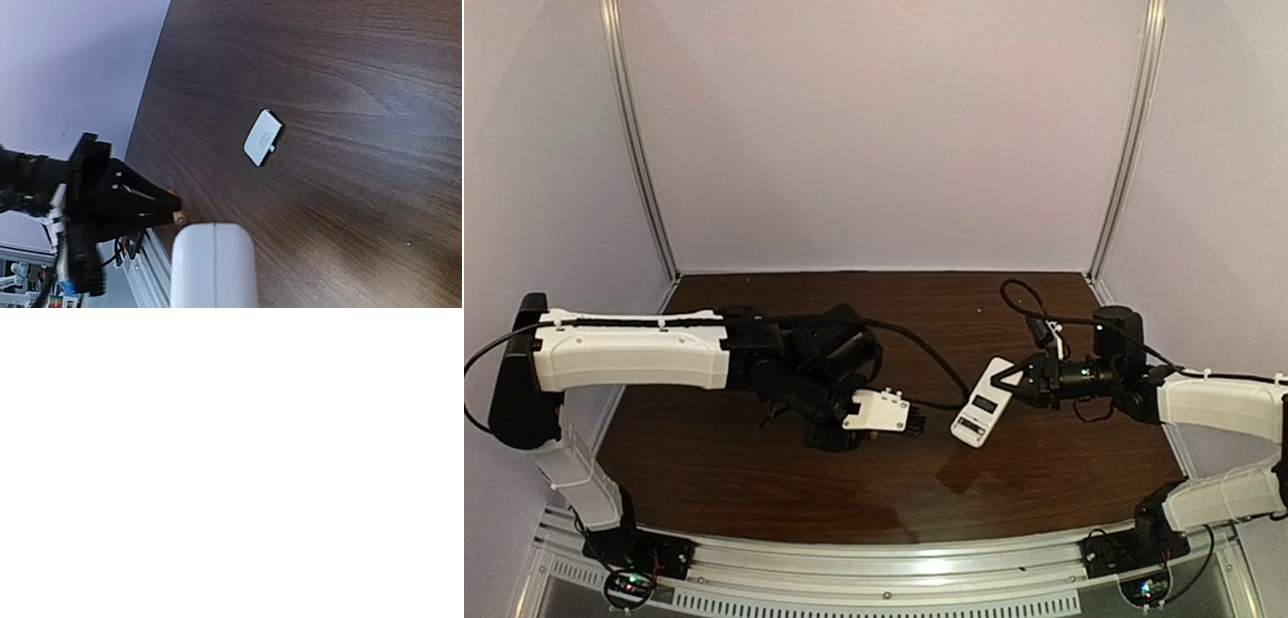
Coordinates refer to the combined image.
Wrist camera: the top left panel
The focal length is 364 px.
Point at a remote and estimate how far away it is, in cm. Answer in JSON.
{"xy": [262, 138], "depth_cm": 35.5}
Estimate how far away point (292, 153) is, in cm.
31.8
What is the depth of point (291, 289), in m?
0.277
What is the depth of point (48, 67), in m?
0.744
